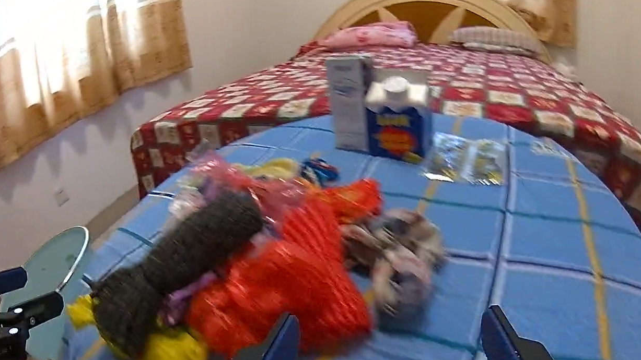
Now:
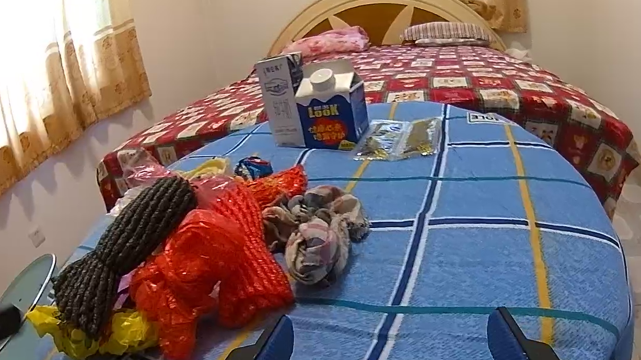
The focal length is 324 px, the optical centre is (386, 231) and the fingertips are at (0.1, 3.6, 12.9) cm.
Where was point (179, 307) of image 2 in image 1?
[254, 339]
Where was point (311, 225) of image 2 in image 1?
[402, 257]
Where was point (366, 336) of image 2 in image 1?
out of view
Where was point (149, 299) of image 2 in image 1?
[223, 332]
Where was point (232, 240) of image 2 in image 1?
[317, 274]
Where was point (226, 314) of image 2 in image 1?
[303, 342]
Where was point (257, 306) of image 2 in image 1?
[338, 335]
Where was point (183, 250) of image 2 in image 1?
[262, 282]
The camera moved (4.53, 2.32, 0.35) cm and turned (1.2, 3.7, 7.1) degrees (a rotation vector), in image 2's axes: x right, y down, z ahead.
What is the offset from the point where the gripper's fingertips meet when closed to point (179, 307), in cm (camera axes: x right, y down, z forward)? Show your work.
Same point in image 1: (254, 339)
Lens distortion: too large to triangulate
Depth ≈ 14.5 cm
Right of the camera ≈ -11.2 cm
Down from the camera ≈ 4.1 cm
Offset = (right, down, depth) − fingertips = (-11.2, 4.1, 14.5) − (0.1, 3.6, 12.9) = (-11.3, 0.5, 1.6) cm
Would closing now pinch that exact spot? no
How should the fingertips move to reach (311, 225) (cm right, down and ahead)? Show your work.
Same point in image 1: (402, 257)
Lens distortion: small
Without the rotation = (402, 257) rotated by (-1.2, -3.7, -7.1) degrees = (385, 263)
Disparity in x = 385 − 311 = 74 px
Pixels from centre = 385 − 386 = -1 px
Depth = (focal length × move right − pixels from centre × move ahead) / disparity = (324 × 4.53 − (-1) × 0.35) / 74 = (1467.72 − (-0.35)) / 74 = 1468.07 / 74 = 19.8 cm
Right of the camera = (x − centre x) × depth / focal length = (311 − 386) × 19.8 / 324 = -4.6 cm
Down from the camera = (y − centre y) × depth / focal length = (225 − 231) × 19.8 / 324 = -0.4 cm
Offset = (right, down, depth) − fingertips = (-4.6, -0.4, 19.8) − (0.1, 3.6, 12.9) = (-4.7, -4.0, 6.9) cm
Would closing now pinch that exact spot? no
